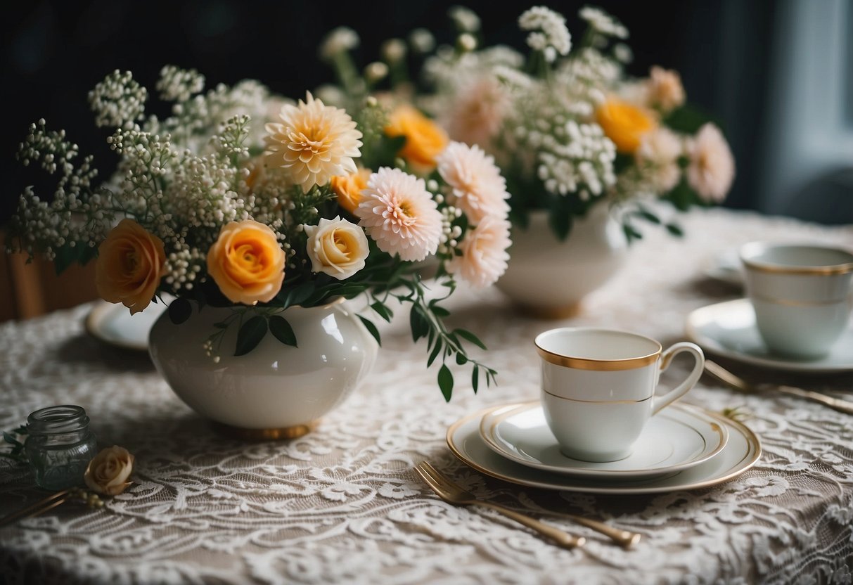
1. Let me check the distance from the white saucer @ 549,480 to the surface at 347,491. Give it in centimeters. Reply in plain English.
The distance from the white saucer @ 549,480 to the surface at 347,491 is 12.8 cm.
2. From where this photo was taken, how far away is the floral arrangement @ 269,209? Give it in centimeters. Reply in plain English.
The camera is separated from the floral arrangement @ 269,209 by 82.7 cm.
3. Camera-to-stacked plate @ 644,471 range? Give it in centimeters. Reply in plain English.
The camera's distance to the stacked plate @ 644,471 comes out to 76.1 cm.
